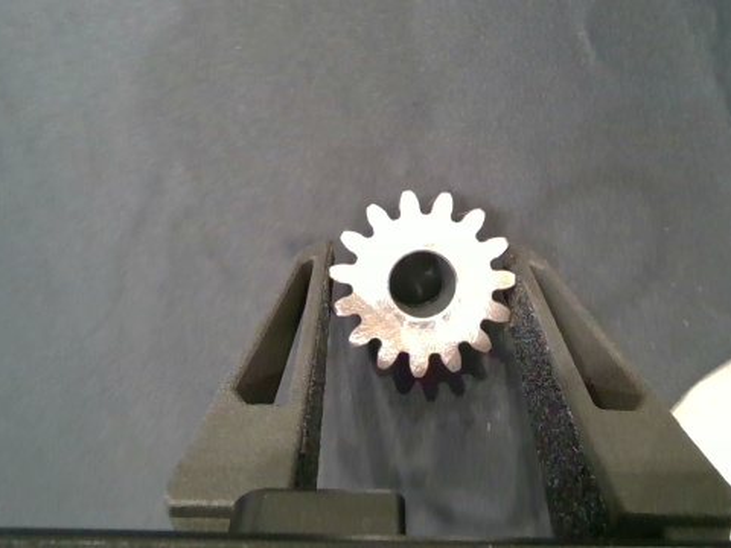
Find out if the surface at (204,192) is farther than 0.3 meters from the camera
no
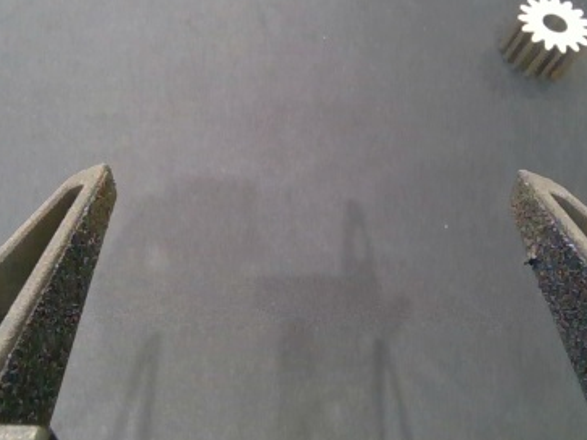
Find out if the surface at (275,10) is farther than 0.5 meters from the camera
no
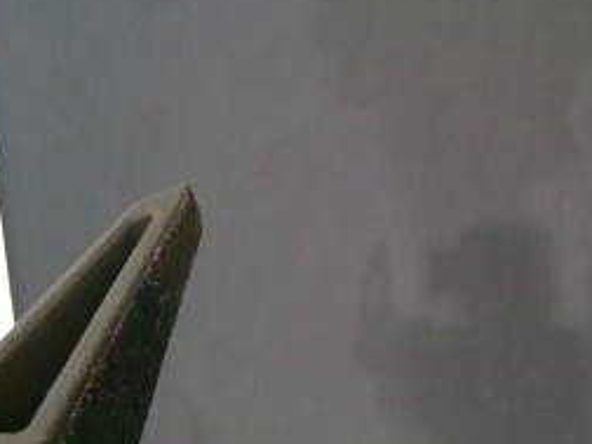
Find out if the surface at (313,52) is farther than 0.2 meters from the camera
yes
